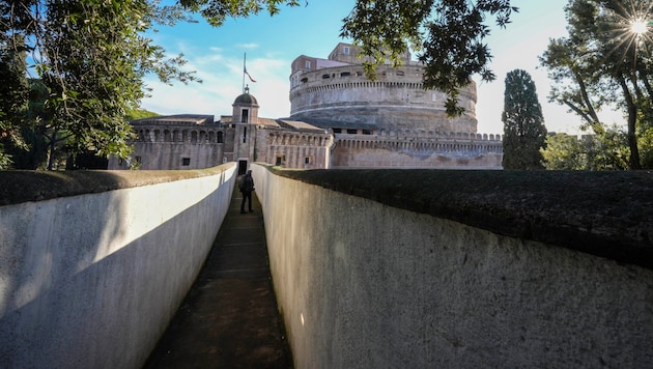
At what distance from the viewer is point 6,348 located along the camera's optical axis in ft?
5.84

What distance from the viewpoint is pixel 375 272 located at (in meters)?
1.80

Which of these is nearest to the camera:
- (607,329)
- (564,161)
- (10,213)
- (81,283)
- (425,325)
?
(607,329)

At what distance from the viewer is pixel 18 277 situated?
1828mm

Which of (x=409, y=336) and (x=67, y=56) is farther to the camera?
(x=67, y=56)

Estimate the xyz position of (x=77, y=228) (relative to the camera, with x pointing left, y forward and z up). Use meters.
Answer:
(2.01, 2.38, -0.36)

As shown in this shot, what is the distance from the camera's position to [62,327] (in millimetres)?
2262

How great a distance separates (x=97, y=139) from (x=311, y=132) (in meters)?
30.1

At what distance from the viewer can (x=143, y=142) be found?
31312 millimetres

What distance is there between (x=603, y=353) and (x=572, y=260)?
0.21 metres

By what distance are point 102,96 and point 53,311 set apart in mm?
4468

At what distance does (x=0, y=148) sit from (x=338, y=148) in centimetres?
3420

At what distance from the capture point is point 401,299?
4.90 ft

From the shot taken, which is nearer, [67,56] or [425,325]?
[425,325]

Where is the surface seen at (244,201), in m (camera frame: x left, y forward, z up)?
(3.74, 13.38, -0.78)

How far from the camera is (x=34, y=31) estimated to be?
441 centimetres

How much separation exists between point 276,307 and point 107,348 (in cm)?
307

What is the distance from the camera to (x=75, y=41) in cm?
458

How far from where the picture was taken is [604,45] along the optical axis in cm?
1241

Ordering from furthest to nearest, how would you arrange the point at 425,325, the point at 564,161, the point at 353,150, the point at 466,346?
the point at 353,150 → the point at 564,161 → the point at 425,325 → the point at 466,346

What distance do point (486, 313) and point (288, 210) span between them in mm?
4377

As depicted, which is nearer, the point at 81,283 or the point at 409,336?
the point at 409,336

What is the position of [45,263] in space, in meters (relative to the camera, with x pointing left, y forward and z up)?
(1.96, 2.05, -0.55)
